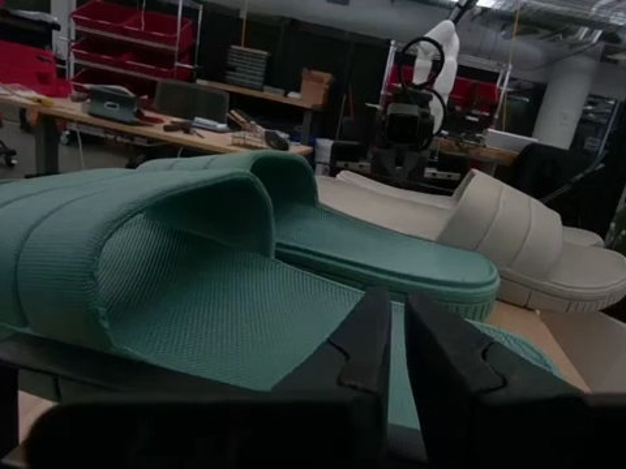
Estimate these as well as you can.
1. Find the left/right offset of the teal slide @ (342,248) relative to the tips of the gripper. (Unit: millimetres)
19 millimeters to the left.
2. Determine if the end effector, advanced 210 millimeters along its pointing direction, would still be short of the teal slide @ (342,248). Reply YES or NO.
NO.
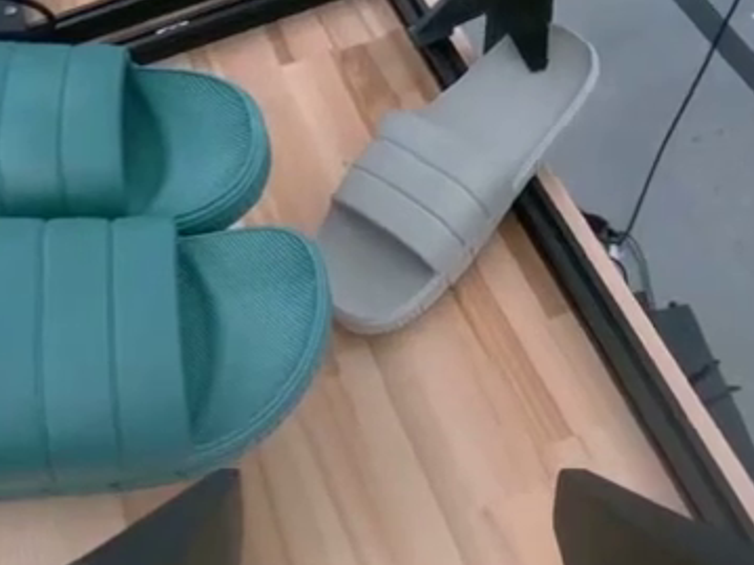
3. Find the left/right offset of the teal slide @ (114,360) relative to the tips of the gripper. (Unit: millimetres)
89 millimeters to the left.
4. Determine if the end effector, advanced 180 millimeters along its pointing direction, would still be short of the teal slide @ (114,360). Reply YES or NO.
NO.
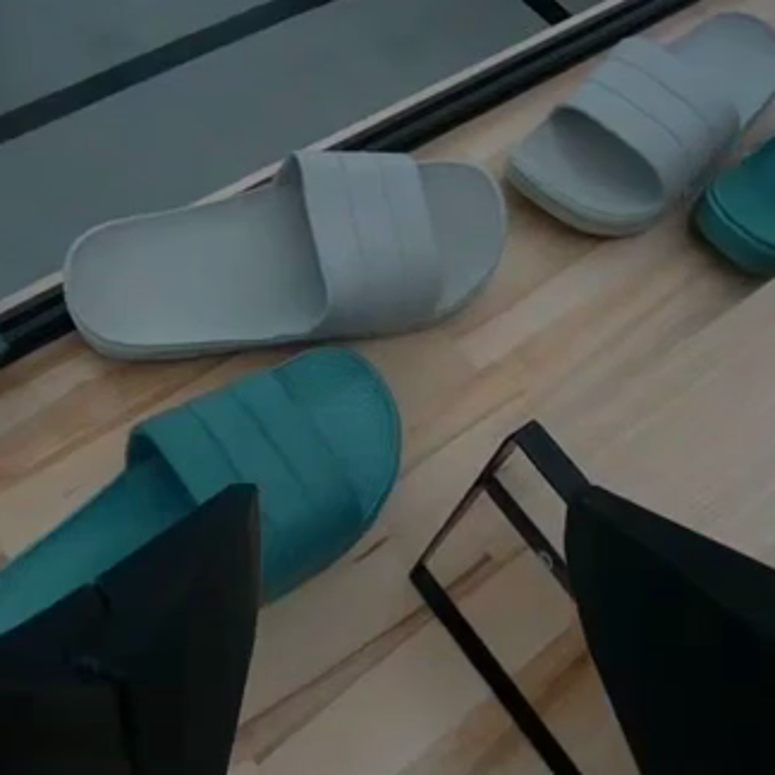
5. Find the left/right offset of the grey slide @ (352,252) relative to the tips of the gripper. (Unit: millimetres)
7 millimeters to the left.
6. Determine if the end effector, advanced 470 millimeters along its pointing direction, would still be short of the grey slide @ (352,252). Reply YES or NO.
NO.
